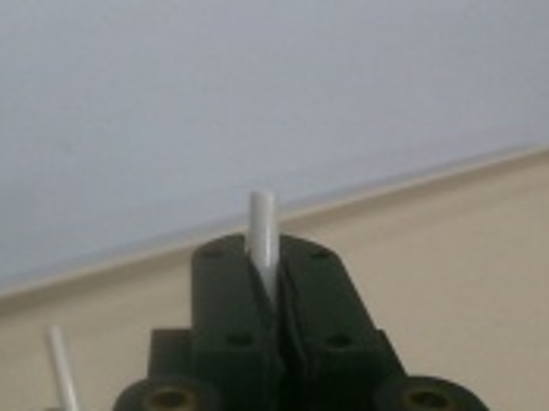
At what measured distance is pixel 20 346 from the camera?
0.644 ft

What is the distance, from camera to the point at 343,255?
0.279 m

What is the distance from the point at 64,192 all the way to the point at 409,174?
166mm

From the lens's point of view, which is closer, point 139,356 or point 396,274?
point 139,356

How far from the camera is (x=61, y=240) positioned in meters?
0.225

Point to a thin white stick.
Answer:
(258, 227)

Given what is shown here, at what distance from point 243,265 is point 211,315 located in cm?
1.8

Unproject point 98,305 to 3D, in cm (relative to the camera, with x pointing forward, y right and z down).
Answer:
(21.6, -5.8, 3.3)

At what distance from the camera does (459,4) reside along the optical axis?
1.434ft

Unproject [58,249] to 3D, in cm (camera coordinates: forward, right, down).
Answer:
(22.3, -7.3, 1.5)

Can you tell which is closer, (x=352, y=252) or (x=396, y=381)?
(x=396, y=381)

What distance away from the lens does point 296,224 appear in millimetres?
270

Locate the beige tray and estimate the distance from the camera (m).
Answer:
(538, 287), 0.326 m

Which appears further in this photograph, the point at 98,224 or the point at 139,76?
the point at 139,76

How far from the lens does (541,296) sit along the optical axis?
12.73 inches

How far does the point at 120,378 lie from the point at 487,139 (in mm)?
246

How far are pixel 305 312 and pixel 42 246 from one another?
0.515 ft

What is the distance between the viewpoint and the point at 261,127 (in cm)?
30.0

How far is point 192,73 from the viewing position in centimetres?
29.8
